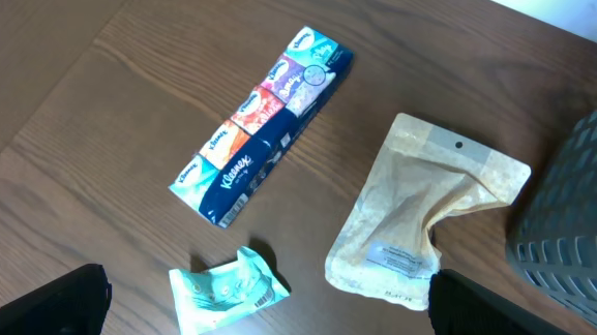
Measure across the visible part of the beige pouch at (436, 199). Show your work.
True span ~ 20.3 cm
Edges: (387, 299), (466, 139)
Apparent span = sqrt((466 - 387)**2 + (299 - 139)**2) = 178 px
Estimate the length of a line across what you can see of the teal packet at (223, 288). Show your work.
True span ~ 11.3 cm
Edges: (175, 305), (272, 273)
Apparent span = sqrt((272 - 175)**2 + (305 - 273)**2) = 102 px
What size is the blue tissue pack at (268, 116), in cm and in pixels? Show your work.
True span ~ 26.5 cm
Edges: (196, 210), (330, 39)
Apparent span = sqrt((330 - 196)**2 + (210 - 39)**2) = 217 px
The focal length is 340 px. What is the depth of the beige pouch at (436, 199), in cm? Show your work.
Depth = focal length * true span / apparent span = 340 * 20.3 / 178 = 38.8 cm
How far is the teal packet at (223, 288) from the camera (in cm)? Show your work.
Depth = focal length * true span / apparent span = 340 * 11.3 / 102 = 37.7 cm
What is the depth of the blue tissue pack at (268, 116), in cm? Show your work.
Depth = focal length * true span / apparent span = 340 * 26.5 / 217 = 41.5 cm
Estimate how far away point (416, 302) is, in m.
0.351
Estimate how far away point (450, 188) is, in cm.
36.5
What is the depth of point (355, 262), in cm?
37.2
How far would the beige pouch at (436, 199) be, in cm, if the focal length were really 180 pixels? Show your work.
Depth = focal length * true span / apparent span = 180 * 20.3 / 178 = 20.5 cm
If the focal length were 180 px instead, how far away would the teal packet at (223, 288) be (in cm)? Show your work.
Depth = focal length * true span / apparent span = 180 * 11.3 / 102 = 19.9 cm
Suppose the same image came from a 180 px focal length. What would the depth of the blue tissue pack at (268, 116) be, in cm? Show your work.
Depth = focal length * true span / apparent span = 180 * 26.5 / 217 = 22.0 cm
